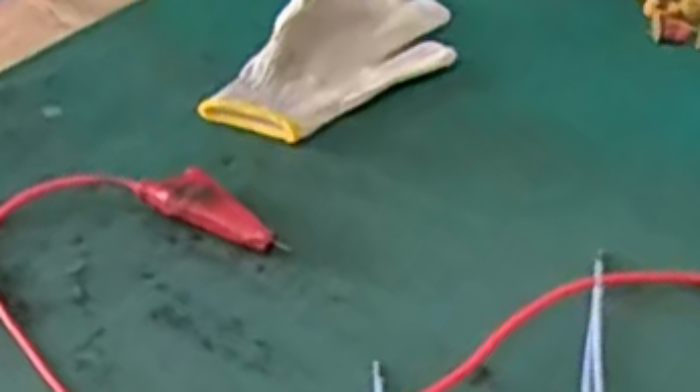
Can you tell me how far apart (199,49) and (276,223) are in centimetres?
20.3

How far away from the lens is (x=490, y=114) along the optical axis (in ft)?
2.388

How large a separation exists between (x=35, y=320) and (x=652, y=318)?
1.004 ft

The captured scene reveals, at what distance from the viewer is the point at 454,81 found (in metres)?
0.762

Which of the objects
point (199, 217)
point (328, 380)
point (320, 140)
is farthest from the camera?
point (320, 140)

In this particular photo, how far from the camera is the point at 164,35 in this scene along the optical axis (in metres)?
0.830

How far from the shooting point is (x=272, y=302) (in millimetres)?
593

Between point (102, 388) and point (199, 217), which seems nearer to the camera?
point (102, 388)

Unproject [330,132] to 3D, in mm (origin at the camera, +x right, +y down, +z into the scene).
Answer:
(-12, -39, 724)

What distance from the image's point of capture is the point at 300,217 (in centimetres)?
65.1

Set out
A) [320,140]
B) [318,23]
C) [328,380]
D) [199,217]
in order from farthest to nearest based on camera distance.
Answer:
[318,23] > [320,140] > [199,217] > [328,380]

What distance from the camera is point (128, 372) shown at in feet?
1.843

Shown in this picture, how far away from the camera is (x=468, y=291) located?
23.48 inches

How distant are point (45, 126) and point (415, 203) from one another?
0.257 metres

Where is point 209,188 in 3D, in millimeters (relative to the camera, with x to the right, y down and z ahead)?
(-78, -4, 650)

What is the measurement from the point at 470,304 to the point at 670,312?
96 mm

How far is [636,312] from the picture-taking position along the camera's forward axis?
1.872ft

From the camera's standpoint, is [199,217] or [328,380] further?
[199,217]

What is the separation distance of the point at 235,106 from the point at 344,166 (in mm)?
87

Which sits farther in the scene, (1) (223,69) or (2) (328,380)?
(1) (223,69)

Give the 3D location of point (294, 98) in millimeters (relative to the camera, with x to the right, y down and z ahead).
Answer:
(-36, -63, 747)

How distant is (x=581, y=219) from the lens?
2.121 ft

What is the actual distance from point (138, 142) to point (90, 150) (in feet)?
0.105
